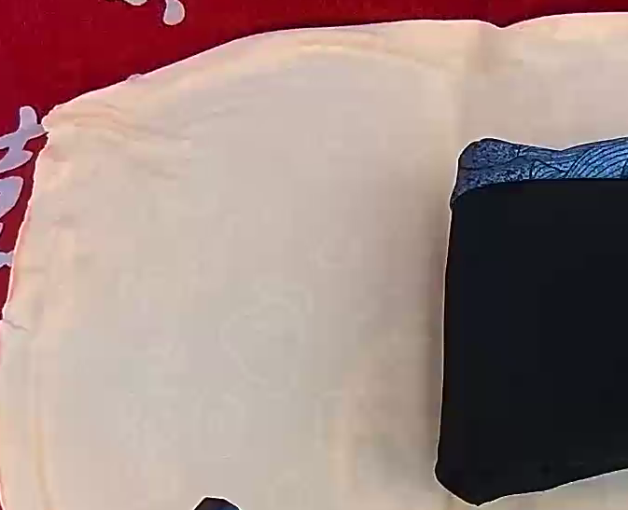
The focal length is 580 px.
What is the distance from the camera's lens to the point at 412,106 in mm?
482

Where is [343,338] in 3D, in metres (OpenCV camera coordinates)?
(0.020, 0.057, 0.397)

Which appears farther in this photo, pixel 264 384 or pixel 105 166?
pixel 105 166

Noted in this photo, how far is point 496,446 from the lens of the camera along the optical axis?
17.4 cm

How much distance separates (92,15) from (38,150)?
0.604ft

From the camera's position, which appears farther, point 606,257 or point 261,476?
point 261,476

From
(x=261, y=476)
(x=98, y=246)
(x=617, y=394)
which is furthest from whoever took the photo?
(x=98, y=246)

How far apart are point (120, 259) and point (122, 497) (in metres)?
0.203

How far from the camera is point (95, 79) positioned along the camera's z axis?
2.115ft

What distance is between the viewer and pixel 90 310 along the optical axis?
498 mm

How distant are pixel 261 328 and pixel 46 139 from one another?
1.457 feet

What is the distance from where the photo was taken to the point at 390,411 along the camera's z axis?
1.200 ft

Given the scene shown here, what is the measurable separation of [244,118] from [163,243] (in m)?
0.136

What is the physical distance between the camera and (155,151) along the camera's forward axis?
56.0 cm

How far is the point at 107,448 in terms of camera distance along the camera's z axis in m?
0.440

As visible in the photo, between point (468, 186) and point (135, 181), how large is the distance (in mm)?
409

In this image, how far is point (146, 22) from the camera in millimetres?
576

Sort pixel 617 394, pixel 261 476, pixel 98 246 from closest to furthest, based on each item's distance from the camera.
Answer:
1. pixel 617 394
2. pixel 261 476
3. pixel 98 246

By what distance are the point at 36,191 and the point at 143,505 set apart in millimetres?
381

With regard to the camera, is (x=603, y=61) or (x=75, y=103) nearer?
(x=603, y=61)

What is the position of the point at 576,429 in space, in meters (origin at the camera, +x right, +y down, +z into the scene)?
(0.081, 0.055, 0.163)

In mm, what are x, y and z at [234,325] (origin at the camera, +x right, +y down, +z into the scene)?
(-60, 51, 433)

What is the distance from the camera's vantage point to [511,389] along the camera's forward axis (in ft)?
0.583
